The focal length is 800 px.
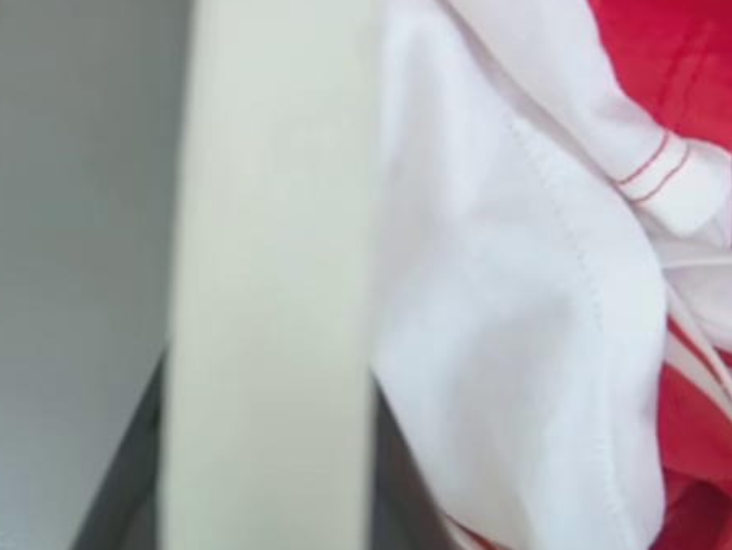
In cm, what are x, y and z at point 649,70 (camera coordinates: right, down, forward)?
(5.2, -3.8, 15.5)

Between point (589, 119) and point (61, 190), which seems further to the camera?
point (61, 190)

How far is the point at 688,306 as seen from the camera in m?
0.151

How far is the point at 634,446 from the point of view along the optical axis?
15.0 cm

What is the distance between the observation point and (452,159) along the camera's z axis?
13.8 cm

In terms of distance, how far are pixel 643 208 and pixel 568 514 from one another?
0.055m

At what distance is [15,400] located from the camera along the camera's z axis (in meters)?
0.190

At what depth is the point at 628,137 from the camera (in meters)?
0.141

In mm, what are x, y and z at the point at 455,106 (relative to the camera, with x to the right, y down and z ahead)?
(15, -28, 136)

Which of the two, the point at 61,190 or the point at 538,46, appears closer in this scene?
the point at 538,46

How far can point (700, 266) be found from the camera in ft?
0.491

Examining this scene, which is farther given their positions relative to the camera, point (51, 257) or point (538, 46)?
point (51, 257)

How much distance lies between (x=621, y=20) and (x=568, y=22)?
2.8 cm

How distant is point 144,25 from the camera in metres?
0.186

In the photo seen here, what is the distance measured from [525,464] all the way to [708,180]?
0.059m

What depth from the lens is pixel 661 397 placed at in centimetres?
15.5

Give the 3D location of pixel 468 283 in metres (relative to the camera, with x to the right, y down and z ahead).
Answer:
(0.017, 0.001, 0.142)

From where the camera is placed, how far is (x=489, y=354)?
143mm

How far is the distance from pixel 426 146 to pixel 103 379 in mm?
111

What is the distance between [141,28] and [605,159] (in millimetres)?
111

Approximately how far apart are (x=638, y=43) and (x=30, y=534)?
7.15 inches
